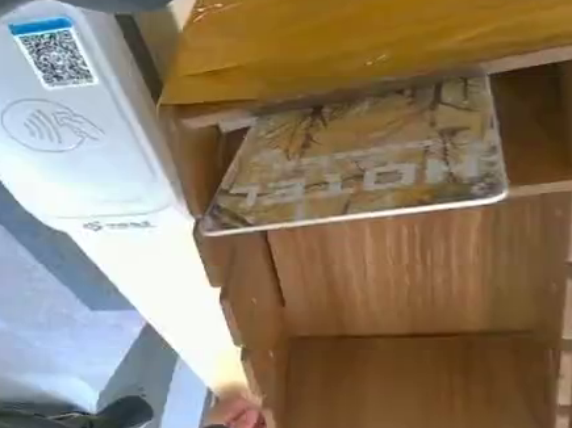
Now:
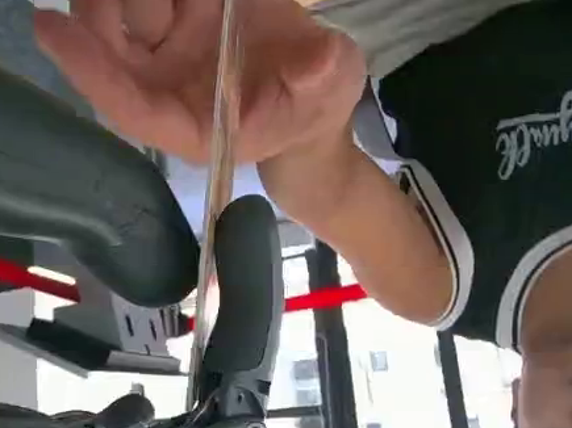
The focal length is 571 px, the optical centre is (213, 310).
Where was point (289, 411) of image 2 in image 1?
out of view
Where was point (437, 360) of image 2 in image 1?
out of view
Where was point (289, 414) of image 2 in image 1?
out of view
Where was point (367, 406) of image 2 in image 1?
out of view
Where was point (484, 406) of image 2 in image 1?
out of view
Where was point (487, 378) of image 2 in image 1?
out of view
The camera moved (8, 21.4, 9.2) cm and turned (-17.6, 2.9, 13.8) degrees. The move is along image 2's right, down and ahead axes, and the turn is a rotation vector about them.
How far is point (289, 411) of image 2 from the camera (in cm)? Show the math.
Match in image 1: out of view, so can't triangulate
Estimated depth ≈ 347.7 cm
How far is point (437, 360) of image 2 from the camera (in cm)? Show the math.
Match in image 1: out of view, so can't triangulate
Estimated depth ≈ 314.6 cm
